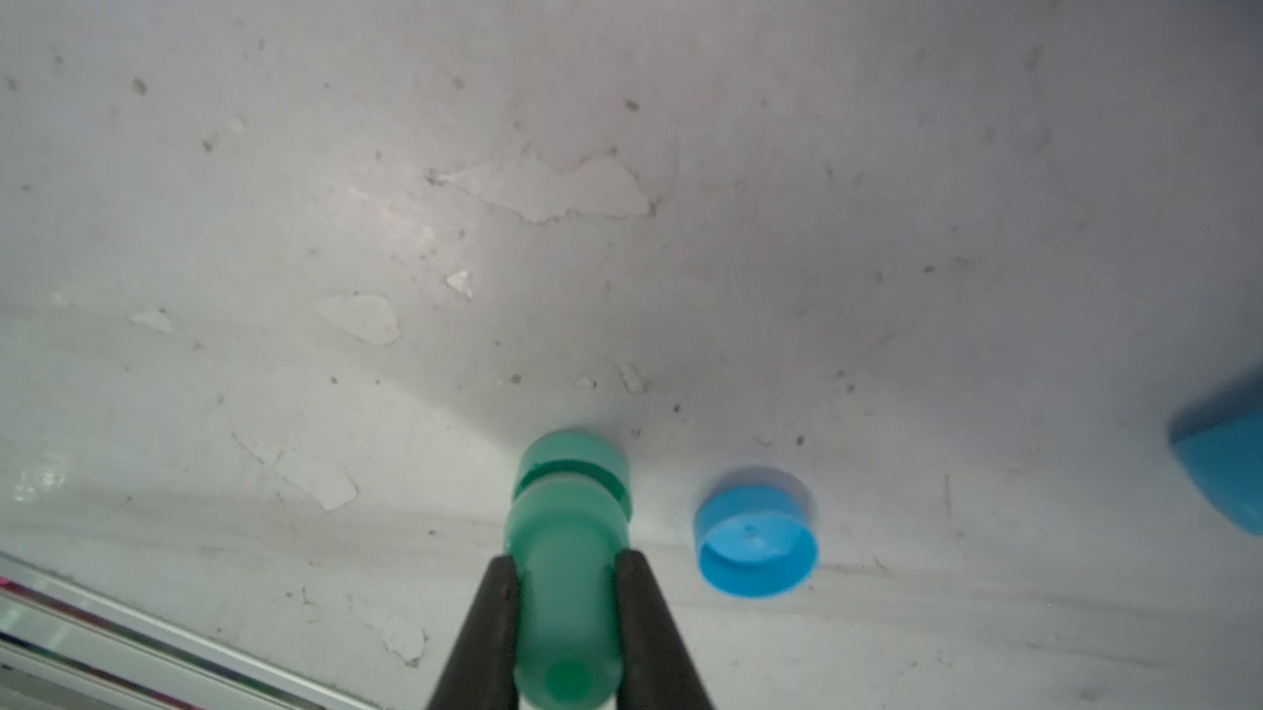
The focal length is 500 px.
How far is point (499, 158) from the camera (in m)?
0.087
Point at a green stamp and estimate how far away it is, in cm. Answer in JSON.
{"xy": [568, 624], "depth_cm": 7.6}
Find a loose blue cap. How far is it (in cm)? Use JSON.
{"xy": [756, 531], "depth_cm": 11.6}
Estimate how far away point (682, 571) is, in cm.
12.6
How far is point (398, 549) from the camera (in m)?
0.130
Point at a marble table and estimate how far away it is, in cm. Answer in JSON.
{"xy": [400, 96], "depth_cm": 8.4}
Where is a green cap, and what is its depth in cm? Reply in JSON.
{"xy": [572, 456], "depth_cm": 10.7}
